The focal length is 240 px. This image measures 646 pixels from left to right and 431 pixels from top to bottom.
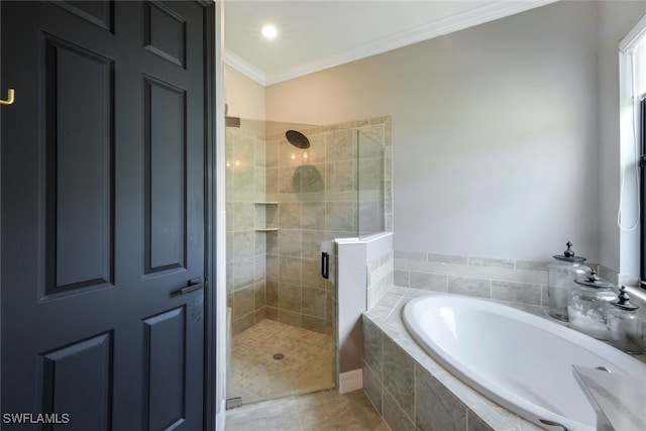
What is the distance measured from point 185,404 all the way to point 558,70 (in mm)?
3142

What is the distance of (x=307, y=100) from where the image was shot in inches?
106

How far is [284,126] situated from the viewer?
2584 mm

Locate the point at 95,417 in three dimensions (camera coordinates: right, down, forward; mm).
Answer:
(-848, 753, 912)

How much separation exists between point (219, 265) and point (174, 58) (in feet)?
3.49

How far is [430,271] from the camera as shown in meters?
2.16

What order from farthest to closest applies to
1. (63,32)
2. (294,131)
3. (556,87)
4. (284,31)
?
(294,131)
(284,31)
(556,87)
(63,32)

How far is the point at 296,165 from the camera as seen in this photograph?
2.60m

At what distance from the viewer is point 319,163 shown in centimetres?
255

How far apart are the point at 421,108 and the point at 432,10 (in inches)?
27.7

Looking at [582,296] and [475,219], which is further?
[475,219]

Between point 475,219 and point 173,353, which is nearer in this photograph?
point 173,353

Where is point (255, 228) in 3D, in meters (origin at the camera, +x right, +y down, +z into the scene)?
(-0.73, 0.14, 2.67)

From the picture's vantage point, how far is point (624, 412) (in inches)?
21.4

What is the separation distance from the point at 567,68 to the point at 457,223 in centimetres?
130

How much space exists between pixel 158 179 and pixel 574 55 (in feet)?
9.01

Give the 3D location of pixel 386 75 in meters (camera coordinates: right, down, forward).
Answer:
(0.60, -1.32, 2.31)

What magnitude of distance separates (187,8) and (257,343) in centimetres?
253

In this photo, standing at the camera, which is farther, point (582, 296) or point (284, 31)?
point (284, 31)

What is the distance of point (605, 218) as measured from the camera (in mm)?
1642

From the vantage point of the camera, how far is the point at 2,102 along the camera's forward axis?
677 millimetres

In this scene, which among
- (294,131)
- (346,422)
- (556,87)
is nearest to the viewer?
(346,422)

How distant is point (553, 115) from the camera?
5.82 ft
